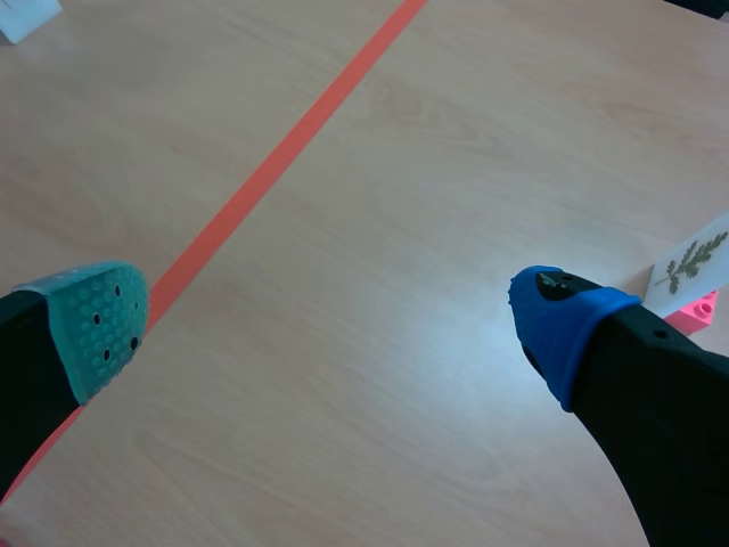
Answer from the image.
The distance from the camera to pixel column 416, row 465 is 278 millimetres.
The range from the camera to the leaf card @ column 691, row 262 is 285 millimetres.
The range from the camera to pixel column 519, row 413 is 293 millimetres.
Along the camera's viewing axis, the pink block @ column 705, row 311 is 307 millimetres out.
